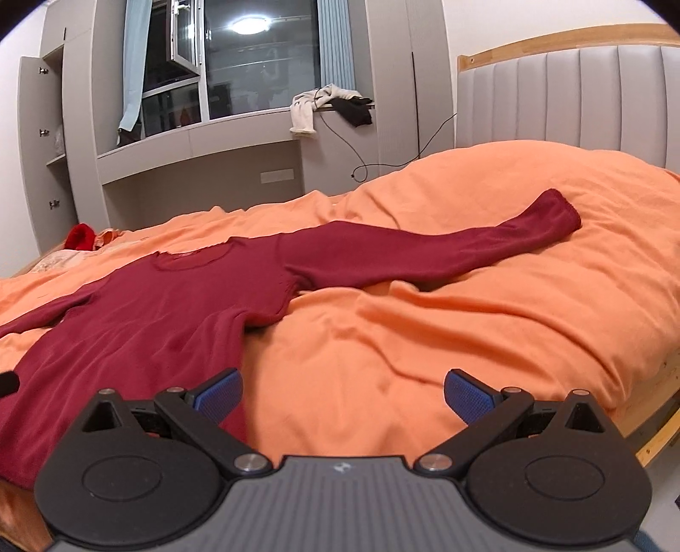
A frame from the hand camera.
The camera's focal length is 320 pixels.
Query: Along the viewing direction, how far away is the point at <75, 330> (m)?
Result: 0.32
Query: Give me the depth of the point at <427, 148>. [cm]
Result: 182
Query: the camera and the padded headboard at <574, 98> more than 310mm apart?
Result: Yep
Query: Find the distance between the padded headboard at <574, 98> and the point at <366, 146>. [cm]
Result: 132
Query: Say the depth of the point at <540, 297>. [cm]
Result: 24
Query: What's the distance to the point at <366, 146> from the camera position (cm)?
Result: 177
